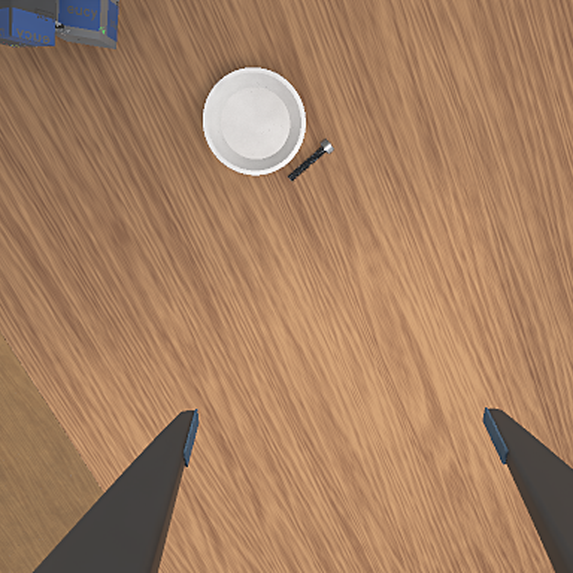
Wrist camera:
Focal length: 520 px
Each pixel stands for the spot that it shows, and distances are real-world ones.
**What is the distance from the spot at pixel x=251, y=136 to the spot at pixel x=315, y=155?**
5 cm

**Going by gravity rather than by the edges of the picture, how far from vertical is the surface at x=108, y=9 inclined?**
0°

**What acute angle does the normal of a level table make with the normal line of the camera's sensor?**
15°

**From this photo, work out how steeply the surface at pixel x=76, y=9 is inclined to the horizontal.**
0°

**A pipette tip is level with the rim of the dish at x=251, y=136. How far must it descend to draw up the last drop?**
2 cm

